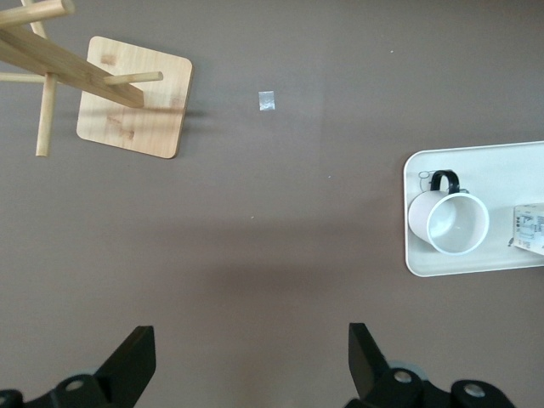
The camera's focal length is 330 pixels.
- Is the camera more than 1.4m away from the point at column 236, row 214? Reply YES or NO.
- NO
- The point at column 36, row 51 vs the point at column 362, row 58: is the first one farther from the camera? Reply YES or NO.
- NO
- distance camera the cup
Answer "skip" if you can't see it.
- Approximately 0.569m.
